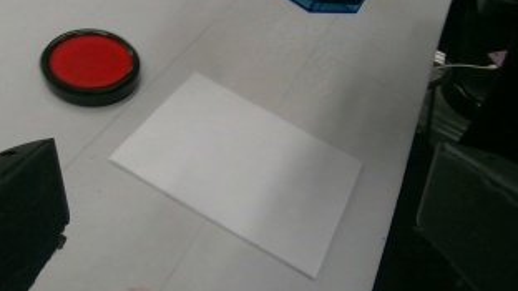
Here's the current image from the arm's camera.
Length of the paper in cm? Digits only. 14.8
